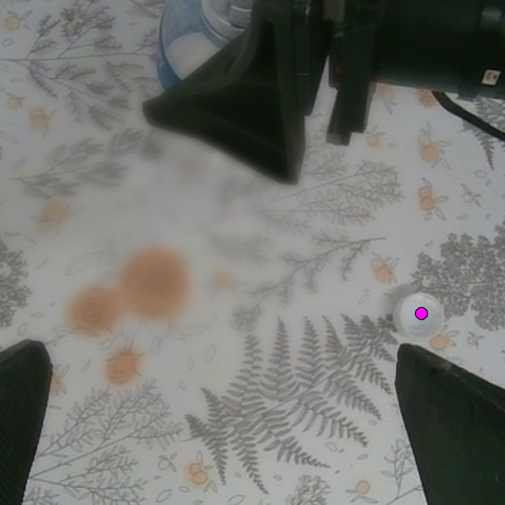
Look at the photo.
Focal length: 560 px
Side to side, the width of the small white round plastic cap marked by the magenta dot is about 1.4 in.
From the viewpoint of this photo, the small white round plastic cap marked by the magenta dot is 14.7 in away.
